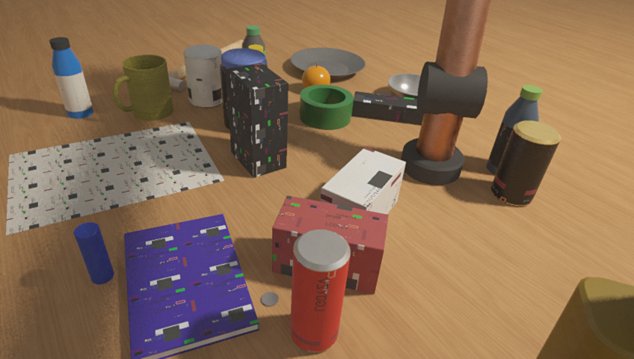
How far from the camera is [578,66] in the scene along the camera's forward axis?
1218 millimetres

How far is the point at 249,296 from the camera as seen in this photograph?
489 millimetres

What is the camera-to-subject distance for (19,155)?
2.308 feet

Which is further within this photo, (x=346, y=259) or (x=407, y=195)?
(x=407, y=195)

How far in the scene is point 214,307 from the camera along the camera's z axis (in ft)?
1.558

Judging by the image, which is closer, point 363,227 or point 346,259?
point 346,259

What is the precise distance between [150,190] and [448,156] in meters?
0.480

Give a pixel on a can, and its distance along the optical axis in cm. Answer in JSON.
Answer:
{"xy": [525, 162], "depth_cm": 62.8}

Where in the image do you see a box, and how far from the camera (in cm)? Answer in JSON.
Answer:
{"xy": [337, 220], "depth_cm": 50.8}

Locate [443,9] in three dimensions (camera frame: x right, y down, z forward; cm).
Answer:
(49.2, -66.0, 165.2)

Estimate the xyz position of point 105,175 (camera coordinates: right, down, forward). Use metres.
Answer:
(-0.335, -0.007, 0.676)

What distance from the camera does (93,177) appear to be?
2.196ft

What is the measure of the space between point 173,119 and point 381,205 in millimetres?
469

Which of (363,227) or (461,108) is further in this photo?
(461,108)

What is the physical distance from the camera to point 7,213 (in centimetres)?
59.2

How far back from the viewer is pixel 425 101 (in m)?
0.634

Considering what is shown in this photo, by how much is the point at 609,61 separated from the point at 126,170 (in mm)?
1361

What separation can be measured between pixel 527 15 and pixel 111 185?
64.86 inches

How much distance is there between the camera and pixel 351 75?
3.489 feet

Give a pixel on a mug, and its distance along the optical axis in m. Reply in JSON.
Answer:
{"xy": [146, 87], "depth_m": 0.784}
